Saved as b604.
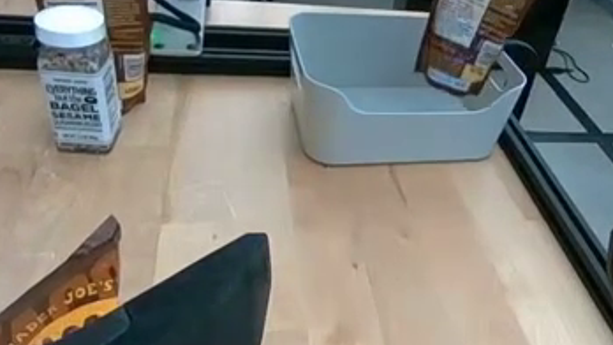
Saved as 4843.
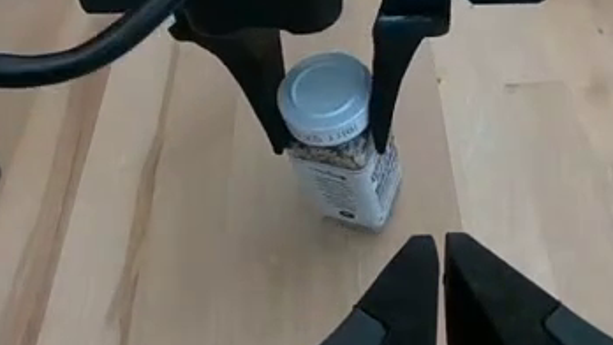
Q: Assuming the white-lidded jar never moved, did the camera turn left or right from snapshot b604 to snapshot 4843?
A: left
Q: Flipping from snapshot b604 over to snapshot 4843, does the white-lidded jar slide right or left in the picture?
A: right
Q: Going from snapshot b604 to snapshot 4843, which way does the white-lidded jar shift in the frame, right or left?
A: right
